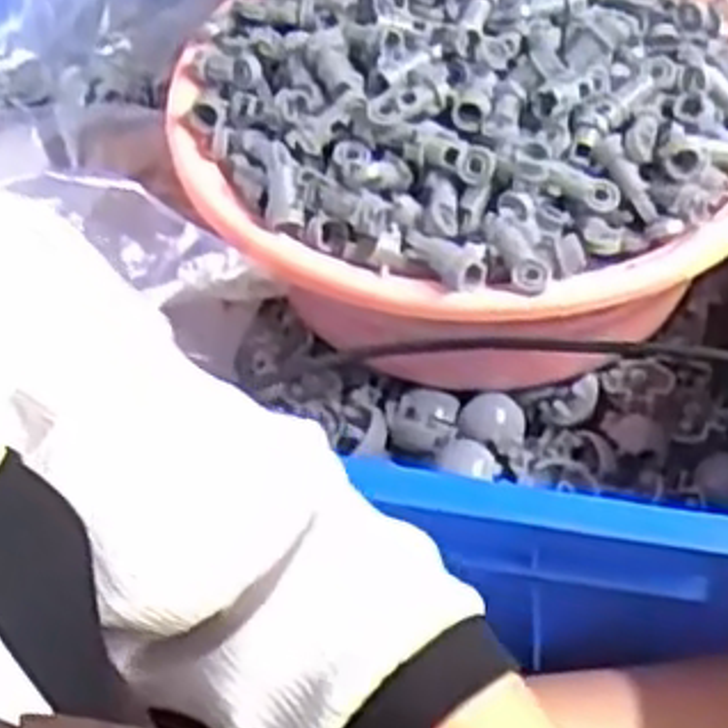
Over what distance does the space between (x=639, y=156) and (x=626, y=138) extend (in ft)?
0.05

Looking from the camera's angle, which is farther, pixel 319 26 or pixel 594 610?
pixel 319 26

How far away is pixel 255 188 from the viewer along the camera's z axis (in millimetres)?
677

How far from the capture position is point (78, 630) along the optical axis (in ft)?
0.97

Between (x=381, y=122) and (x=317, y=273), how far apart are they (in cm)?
9.2

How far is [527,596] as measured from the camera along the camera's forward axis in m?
0.59

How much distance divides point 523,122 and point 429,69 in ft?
0.22

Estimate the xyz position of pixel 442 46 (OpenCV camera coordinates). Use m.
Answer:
(0.044, -0.176, 0.723)

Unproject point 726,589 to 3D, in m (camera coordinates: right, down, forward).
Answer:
(0.157, 0.098, 0.559)

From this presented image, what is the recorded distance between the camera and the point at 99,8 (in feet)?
3.36

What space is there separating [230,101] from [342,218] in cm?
13.7

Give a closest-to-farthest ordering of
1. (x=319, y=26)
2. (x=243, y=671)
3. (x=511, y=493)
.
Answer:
(x=243, y=671)
(x=511, y=493)
(x=319, y=26)

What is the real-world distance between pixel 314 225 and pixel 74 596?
0.37 meters

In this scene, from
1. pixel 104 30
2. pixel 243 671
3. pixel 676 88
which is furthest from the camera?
pixel 104 30

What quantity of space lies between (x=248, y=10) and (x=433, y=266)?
257mm

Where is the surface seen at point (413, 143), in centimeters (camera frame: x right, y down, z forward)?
(2.5, -11.1, 65.6)

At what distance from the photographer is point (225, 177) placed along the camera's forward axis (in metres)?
0.69

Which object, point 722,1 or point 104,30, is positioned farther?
point 104,30

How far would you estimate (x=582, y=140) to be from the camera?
657 millimetres

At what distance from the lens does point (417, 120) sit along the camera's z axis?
66.8cm

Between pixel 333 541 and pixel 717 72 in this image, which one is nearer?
pixel 333 541

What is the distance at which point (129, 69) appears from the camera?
1.00m

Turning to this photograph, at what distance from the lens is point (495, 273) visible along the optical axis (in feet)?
1.99
